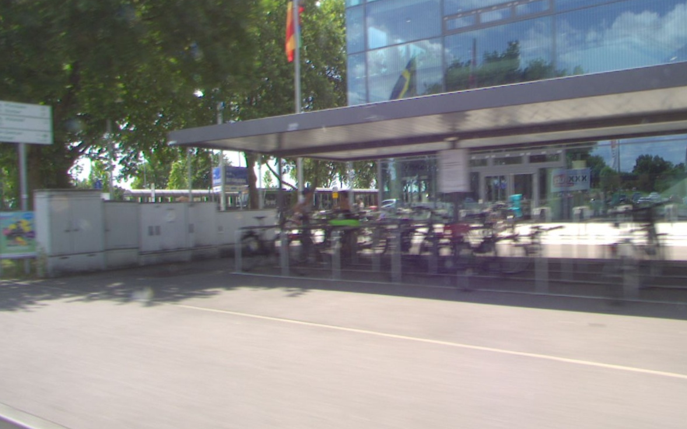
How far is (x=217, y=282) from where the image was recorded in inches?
396

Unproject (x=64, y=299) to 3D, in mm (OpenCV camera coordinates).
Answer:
(-3990, 1189, 9052)

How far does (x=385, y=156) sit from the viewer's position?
549 inches

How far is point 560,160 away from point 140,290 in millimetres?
18410

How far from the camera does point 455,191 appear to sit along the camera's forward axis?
396 inches

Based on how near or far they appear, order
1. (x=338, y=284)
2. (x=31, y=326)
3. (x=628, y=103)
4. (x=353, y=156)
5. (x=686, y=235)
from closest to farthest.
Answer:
1. (x=628, y=103)
2. (x=31, y=326)
3. (x=338, y=284)
4. (x=353, y=156)
5. (x=686, y=235)

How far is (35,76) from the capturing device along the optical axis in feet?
45.9

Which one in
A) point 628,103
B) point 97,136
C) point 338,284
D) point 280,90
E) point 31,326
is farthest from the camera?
point 280,90

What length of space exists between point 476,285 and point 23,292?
7.11 m

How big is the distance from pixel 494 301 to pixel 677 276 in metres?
3.46

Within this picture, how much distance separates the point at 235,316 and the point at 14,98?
34.2 feet

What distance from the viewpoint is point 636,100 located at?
6.65 meters

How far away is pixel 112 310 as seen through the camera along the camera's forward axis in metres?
8.01

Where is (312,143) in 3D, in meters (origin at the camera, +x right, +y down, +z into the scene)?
(-0.55, -1.31, 11.17)

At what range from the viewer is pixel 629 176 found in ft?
105

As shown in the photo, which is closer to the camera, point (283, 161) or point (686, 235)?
point (283, 161)

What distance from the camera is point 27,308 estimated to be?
8.52 metres

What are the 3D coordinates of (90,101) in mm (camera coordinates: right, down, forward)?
(-6700, -2946, 16643)

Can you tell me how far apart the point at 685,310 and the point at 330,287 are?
16.7 ft

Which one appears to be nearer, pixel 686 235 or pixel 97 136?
pixel 686 235

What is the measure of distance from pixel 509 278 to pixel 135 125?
34.8m

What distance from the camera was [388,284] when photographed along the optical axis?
9054 mm

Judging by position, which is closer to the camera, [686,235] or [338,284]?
[338,284]
